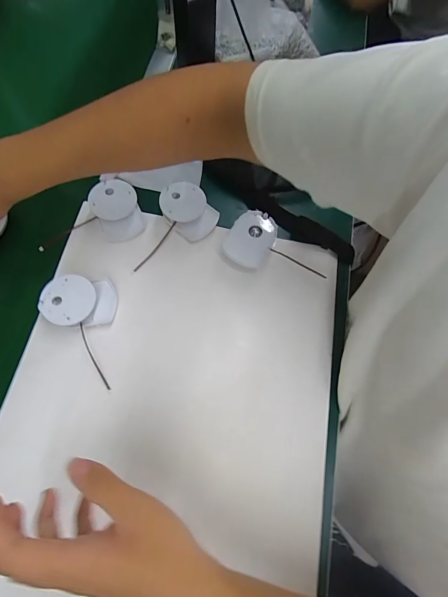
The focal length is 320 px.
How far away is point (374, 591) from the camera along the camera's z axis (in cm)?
52.8

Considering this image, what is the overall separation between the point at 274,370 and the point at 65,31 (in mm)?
1006

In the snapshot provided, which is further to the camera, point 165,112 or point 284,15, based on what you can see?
point 284,15

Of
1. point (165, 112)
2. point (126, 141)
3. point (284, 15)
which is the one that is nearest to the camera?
point (165, 112)

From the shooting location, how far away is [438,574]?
0.256 meters

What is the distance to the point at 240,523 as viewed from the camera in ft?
1.140

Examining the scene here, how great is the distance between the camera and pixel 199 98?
28.1cm

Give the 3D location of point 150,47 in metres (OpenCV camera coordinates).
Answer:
(-0.171, -0.583, 0.753)

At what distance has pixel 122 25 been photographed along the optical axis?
2.421ft

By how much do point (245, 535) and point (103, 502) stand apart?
7.56 inches

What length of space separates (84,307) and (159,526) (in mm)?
249

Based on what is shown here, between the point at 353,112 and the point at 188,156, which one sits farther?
the point at 188,156

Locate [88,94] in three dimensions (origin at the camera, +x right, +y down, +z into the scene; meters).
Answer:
(-0.392, -0.590, 0.936)

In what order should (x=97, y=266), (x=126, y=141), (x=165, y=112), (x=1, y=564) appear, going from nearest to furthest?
1. (x=1, y=564)
2. (x=165, y=112)
3. (x=126, y=141)
4. (x=97, y=266)

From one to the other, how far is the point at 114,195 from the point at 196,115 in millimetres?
198

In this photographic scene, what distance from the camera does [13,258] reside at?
452 millimetres

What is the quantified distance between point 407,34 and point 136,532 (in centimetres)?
114.1

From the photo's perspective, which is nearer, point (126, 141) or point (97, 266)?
point (126, 141)

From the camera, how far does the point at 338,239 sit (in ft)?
1.530

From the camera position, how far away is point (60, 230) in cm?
46.3

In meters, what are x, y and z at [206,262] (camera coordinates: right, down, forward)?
(-0.024, -0.050, 0.451)

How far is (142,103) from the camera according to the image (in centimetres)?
29.5

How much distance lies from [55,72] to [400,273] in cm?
106.0
